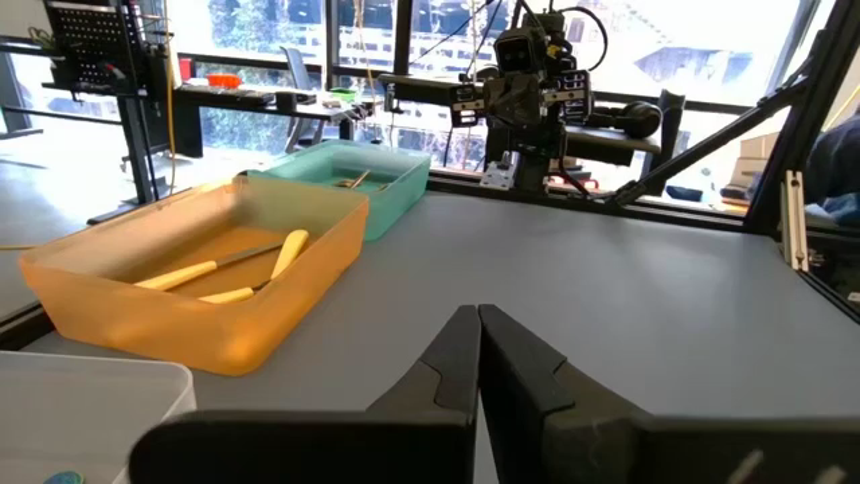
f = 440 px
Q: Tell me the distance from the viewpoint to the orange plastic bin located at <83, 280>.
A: The distance between the camera and the orange plastic bin located at <83, 280> comes out to 29.0 centimeters.
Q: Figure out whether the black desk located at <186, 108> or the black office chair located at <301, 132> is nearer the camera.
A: From the camera's viewpoint, the closer of the black office chair located at <301, 132> and the black desk located at <186, 108> is the black desk.
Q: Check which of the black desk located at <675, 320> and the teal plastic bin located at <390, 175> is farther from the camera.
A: In this photo, of the black desk located at <675, 320> and the teal plastic bin located at <390, 175>, the more distant one is the teal plastic bin.
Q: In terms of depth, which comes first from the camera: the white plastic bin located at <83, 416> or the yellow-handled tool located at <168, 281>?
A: Between the white plastic bin located at <83, 416> and the yellow-handled tool located at <168, 281>, the one closer to the camera is the white plastic bin.
